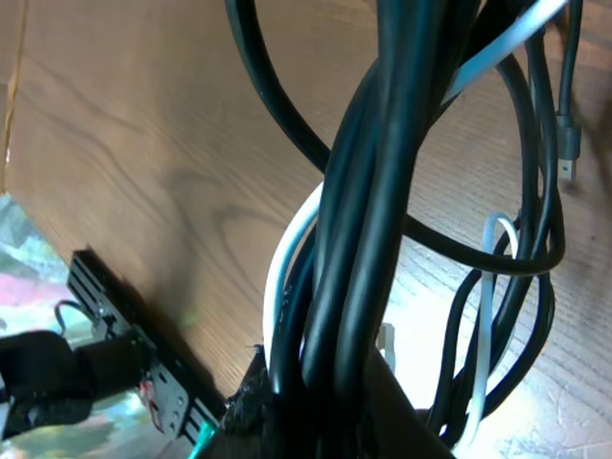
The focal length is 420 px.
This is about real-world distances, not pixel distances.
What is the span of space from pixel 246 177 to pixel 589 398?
0.304 m

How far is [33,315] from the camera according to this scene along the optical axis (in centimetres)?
98.9

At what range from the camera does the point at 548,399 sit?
24.6 centimetres

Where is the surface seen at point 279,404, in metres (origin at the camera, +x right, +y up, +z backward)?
(-0.004, -0.029, -0.070)

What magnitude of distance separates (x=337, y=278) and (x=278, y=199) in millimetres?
302

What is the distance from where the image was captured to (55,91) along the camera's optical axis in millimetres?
634

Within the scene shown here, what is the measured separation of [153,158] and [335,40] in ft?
0.870

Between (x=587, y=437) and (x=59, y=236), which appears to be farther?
(x=59, y=236)

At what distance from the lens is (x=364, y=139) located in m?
0.066

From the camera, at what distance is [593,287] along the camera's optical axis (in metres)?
0.230

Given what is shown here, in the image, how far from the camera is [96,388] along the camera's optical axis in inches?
16.36

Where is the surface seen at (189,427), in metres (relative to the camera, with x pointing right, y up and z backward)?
(-0.119, -0.202, -0.419)

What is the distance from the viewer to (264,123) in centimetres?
37.3

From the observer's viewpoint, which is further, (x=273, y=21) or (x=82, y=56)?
(x=82, y=56)

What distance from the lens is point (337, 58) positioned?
32.3 cm

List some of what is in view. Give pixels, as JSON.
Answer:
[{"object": "white strand", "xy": [277, 279]}]

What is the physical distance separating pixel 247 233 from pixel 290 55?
0.164m

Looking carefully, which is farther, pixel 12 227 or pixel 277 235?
pixel 12 227
